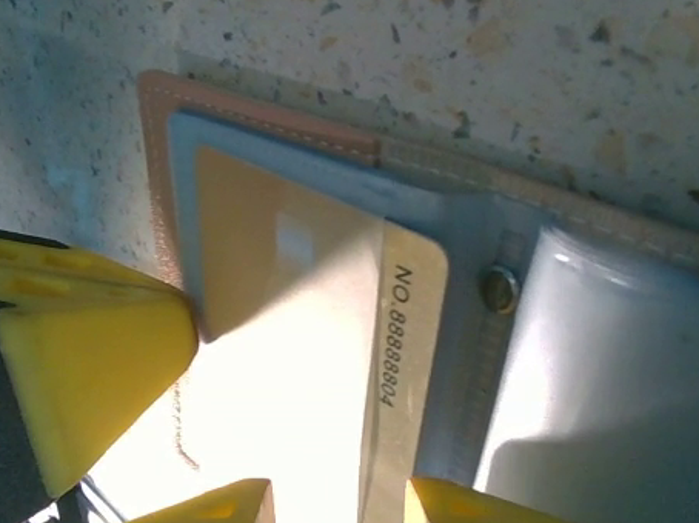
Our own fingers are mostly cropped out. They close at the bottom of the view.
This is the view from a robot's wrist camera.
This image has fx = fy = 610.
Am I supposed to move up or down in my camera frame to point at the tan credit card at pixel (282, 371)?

Up.

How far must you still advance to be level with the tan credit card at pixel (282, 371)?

2.0 cm.

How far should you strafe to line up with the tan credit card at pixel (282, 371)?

Left: 1.0 cm.

